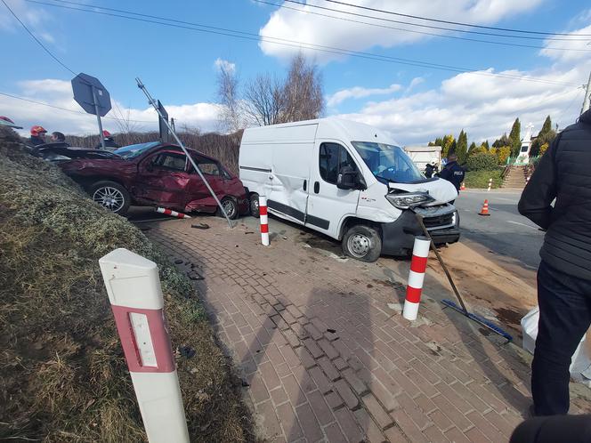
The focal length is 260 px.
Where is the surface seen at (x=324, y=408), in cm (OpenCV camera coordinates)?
(21, 137, 192)

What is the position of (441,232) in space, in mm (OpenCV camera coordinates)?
(2516, 192, 4551)

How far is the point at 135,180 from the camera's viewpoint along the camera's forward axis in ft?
19.5

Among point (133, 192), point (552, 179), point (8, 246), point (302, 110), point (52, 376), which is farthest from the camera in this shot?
point (302, 110)

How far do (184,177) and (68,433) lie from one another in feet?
19.8

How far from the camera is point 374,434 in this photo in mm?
1760

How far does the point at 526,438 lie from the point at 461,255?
18.9 feet

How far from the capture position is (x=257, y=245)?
534 cm

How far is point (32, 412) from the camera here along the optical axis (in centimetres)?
132

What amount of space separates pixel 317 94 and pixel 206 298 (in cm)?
2272

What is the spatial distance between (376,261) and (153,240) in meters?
4.31

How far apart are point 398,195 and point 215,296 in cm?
317

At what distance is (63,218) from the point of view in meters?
2.78

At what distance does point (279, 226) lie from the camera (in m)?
7.35

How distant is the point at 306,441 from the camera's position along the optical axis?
1.71 meters

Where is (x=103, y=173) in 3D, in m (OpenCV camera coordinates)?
(-4.03, -1.02, 5.54)

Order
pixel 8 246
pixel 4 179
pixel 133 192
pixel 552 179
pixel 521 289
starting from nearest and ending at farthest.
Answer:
pixel 552 179
pixel 8 246
pixel 4 179
pixel 521 289
pixel 133 192

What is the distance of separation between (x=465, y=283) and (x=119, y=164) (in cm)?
715

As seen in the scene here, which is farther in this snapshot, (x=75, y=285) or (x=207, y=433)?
(x=75, y=285)

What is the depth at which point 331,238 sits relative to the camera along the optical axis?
6207 millimetres

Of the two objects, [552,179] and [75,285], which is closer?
[552,179]

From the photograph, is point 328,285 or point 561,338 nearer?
point 561,338

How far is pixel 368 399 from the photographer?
1.99m
